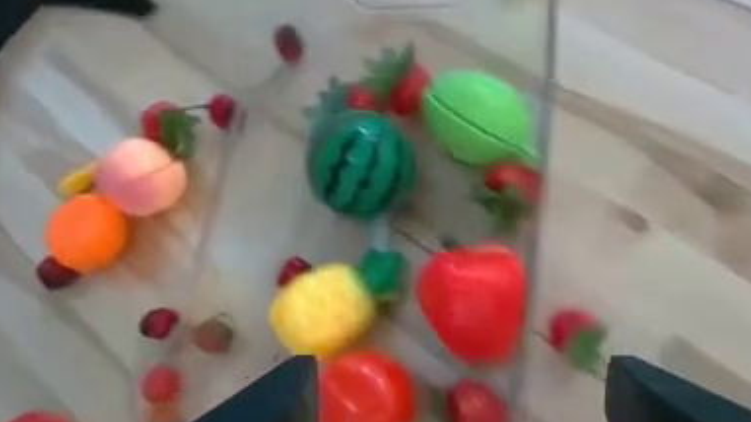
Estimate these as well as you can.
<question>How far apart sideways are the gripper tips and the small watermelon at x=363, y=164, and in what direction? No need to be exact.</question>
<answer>0.04 metres to the left.</answer>
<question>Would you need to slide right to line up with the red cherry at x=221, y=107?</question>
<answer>No.</answer>
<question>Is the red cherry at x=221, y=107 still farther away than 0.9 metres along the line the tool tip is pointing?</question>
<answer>No.</answer>
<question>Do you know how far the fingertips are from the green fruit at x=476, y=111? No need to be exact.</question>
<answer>0.26 metres.</answer>
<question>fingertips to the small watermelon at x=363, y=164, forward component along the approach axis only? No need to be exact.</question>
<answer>0.25 metres.</answer>
